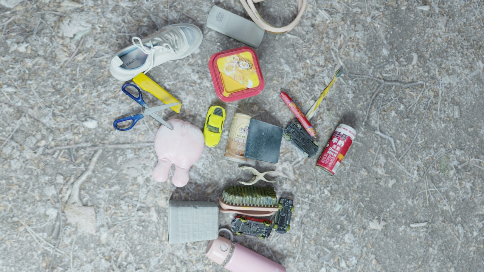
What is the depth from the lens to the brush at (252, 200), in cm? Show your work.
Opposite edges: (218, 199), (278, 202)
Actual span parallel to the image plane ≈ 14.9 cm
Span in the image = √((278 - 218)² + (202 - 199)²) = 60 px
Focal length ≈ 350 px
Depth = focal length × actual span / span in the image = 350 × 14.9 / 60 = 86.9 cm
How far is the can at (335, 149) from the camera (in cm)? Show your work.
Opposite edges: (349, 126), (323, 172)
Actual span parallel to the image plane ≈ 13.8 cm
Span in the image = √((349 - 323)² + (172 - 126)²) = 53 px
Depth = focal length × actual span / span in the image = 350 × 13.8 / 53 = 91.1 cm
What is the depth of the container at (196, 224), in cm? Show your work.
Opposite edges: (168, 221), (218, 221)
Actual span parallel to the image plane ≈ 12.0 cm
Span in the image = 218 - 168 = 50 px
Depth = focal length × actual span / span in the image = 350 × 12.0 / 50 = 84.0 cm
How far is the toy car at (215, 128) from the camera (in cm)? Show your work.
Opposite edges: (218, 105), (208, 146)
Actual span parallel to the image plane ≈ 10.5 cm
Span in the image = √((218 - 208)² + (146 - 105)²) = 42 px
Depth = focal length × actual span / span in the image = 350 × 10.5 / 42 = 87.5 cm
